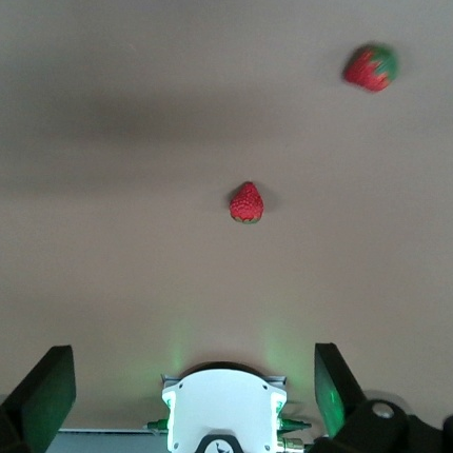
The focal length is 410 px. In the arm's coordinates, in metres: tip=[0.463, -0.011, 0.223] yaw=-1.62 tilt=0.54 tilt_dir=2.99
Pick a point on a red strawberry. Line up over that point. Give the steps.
Red strawberry: pixel (245, 204)
Going straight down, the gripper lands at: (221, 110)
Error right in the image ≈ 0.022 m
Error up in the image ≈ -0.086 m
Image right, in the arm's axes = (cos(yaw), sin(yaw)) = (cos(-1.62), sin(-1.62)) = (-0.049, -0.999)
Image up, in the arm's axes = (-sin(yaw), cos(yaw)) = (0.999, -0.049)
Move = error right × image right + error up × image up = 0.022 × (-0.049, -0.999) + (-0.086) × (0.999, -0.049) = (-0.087, -0.018) m
Target = tip + move = (0.463, -0.011) + (-0.087, -0.018) = (0.376, -0.029) m
Length of the move = √((-0.087)² + (-0.018)²) = 0.089 m
Already lined up (within 0.02 m)? 0.089 ≥ 0.02, so no
